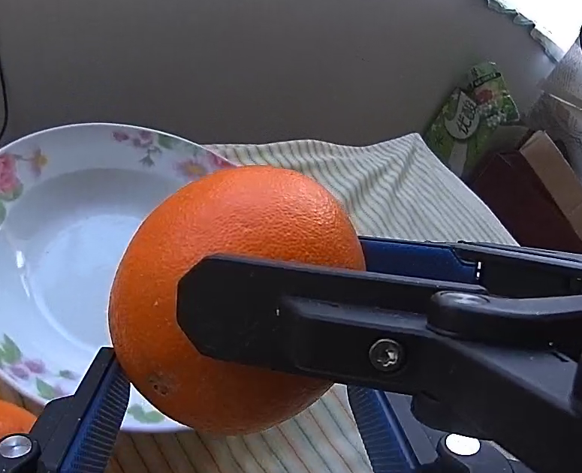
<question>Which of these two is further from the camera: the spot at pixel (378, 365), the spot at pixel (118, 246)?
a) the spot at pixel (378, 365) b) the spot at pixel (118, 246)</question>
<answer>b</answer>
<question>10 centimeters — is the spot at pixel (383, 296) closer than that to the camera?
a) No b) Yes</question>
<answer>b</answer>
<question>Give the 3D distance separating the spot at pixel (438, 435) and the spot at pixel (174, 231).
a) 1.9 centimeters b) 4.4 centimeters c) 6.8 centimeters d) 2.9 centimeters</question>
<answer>c</answer>
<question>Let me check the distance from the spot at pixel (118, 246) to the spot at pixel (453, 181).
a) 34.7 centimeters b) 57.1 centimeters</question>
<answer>a</answer>
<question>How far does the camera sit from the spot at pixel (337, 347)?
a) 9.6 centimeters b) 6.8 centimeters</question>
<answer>b</answer>
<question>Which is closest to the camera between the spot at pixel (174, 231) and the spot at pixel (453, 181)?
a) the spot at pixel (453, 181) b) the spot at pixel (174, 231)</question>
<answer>b</answer>
